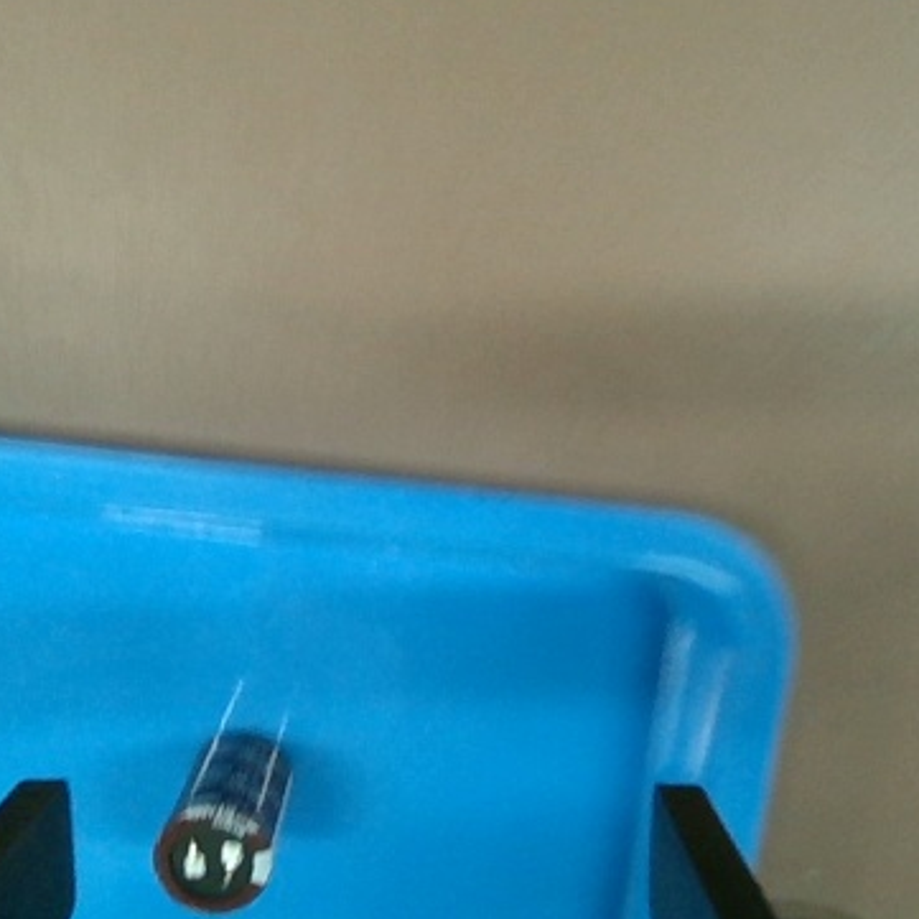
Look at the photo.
How far away along the pointing direction is the capacitor from the gripper fingertips?
A: 16.7 cm
B: 8.1 cm
B
Determine the left-right offset of the capacitor from the fingertips.
A: 3.8 cm left
B: 3.8 cm right
A
